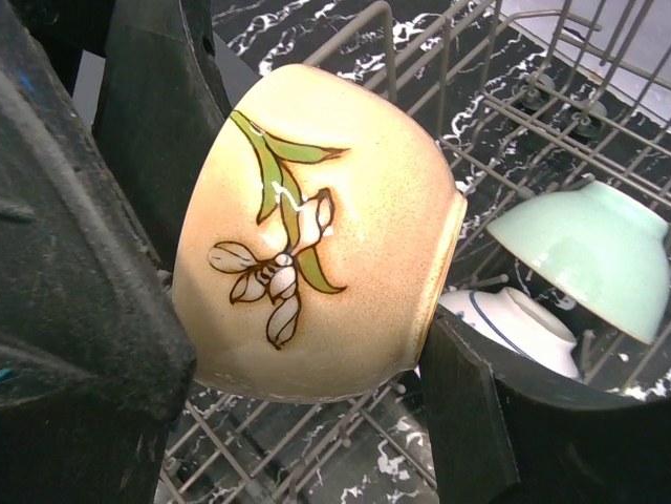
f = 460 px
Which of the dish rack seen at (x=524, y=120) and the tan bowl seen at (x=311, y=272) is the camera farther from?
the dish rack
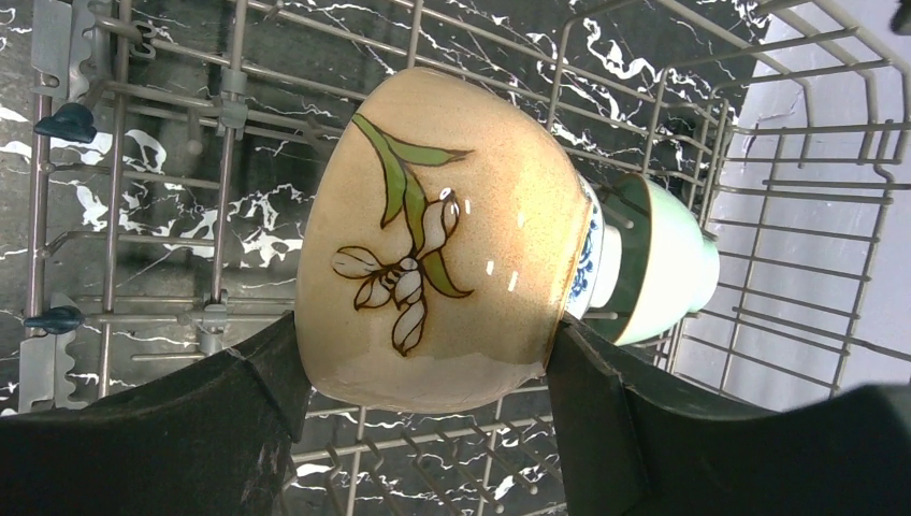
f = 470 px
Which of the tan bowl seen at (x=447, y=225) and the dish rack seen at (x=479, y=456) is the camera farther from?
the dish rack
